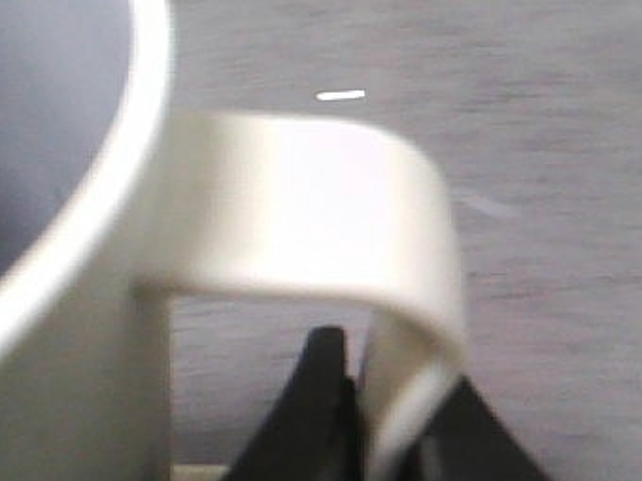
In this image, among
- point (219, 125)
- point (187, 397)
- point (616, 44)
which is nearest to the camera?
point (219, 125)

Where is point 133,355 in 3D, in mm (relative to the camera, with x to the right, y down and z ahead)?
(-16, 9, 80)

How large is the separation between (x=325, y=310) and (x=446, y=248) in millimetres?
139

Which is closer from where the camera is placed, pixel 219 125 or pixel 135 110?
pixel 135 110

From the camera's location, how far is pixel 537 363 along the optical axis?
0.690 feet

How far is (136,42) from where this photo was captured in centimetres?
7.3

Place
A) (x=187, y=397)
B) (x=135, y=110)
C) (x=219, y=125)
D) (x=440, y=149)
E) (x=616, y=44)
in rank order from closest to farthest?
(x=135, y=110) → (x=219, y=125) → (x=187, y=397) → (x=440, y=149) → (x=616, y=44)

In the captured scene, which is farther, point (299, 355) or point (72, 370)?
point (299, 355)

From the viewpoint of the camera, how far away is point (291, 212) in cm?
8.1

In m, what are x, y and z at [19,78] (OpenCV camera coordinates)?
(-0.036, -0.020, 0.114)

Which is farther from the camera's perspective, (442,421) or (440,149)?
(440,149)

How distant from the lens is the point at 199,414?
0.20m

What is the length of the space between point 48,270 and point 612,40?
27.1cm

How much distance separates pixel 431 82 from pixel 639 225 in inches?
3.10

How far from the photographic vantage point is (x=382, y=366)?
100 mm

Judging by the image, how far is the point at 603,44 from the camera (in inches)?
11.63

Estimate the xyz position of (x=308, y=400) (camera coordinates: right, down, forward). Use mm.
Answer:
(-1, 16, 95)

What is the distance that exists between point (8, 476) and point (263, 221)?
27mm

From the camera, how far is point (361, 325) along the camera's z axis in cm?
21.8

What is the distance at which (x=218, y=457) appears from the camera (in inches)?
7.74

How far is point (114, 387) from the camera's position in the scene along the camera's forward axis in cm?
7.8

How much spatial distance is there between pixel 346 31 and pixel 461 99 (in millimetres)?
50

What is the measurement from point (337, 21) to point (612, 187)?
0.364 ft
